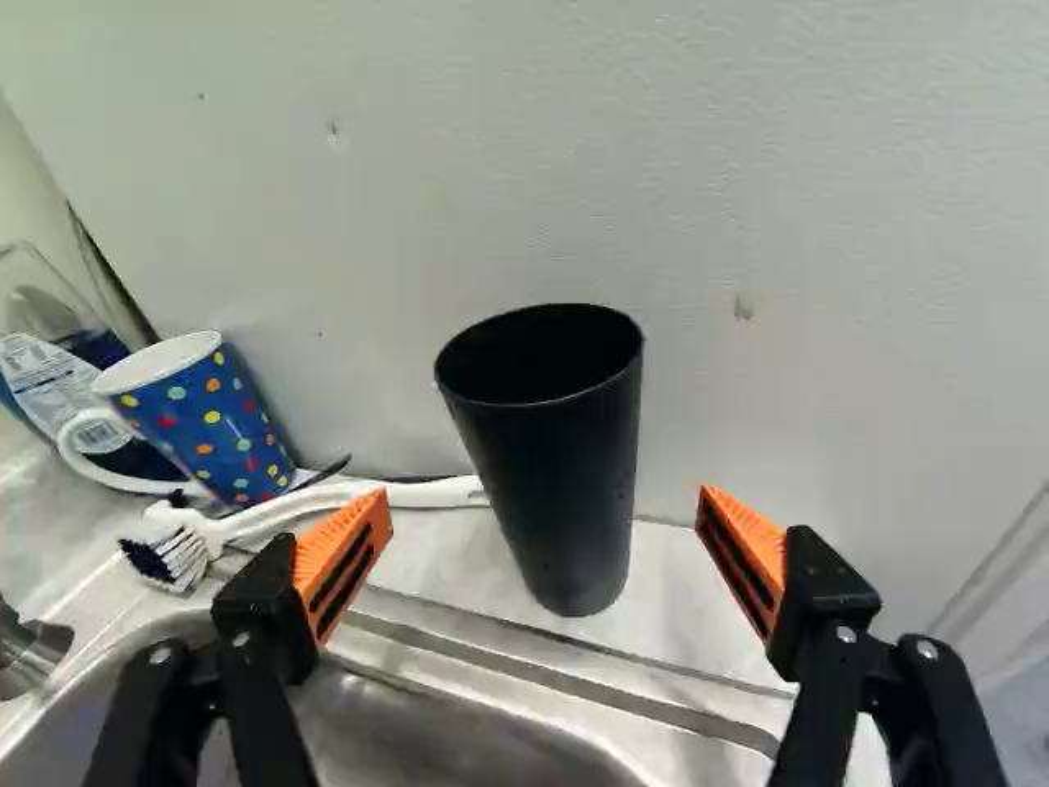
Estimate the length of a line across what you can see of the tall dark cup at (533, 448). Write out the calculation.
True span ≈ 15.9 cm
Opposite edges: (526, 583), (542, 305)
Span in the image = √((542 − 526)² + (583 − 305)²) = 278 px
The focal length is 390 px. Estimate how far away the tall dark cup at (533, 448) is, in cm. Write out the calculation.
Distance from the camera = focal length × true span / span in the image = 390 × 15.9 / 278 = 22.3 cm
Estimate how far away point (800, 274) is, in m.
0.168
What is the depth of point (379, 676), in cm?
23.5
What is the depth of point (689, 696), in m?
0.200
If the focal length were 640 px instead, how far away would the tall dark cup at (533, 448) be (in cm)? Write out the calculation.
Distance from the camera = focal length × true span / span in the image = 640 × 15.9 / 278 = 36.6 cm
